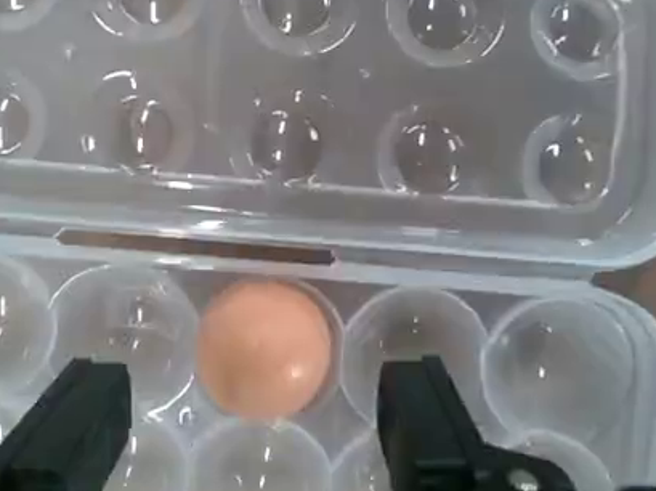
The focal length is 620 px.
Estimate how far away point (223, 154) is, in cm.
20.1
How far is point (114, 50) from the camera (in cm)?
20.0
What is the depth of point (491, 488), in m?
0.088
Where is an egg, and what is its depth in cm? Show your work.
Pixel: (263, 339)
Opposite edges: (264, 281), (264, 419)
Span in the image = 419 - 281 = 138 px
True span ≈ 4.1 cm
Distance = focal length · true span / span in the image = 620 · 4.1 / 138 = 18.4 cm
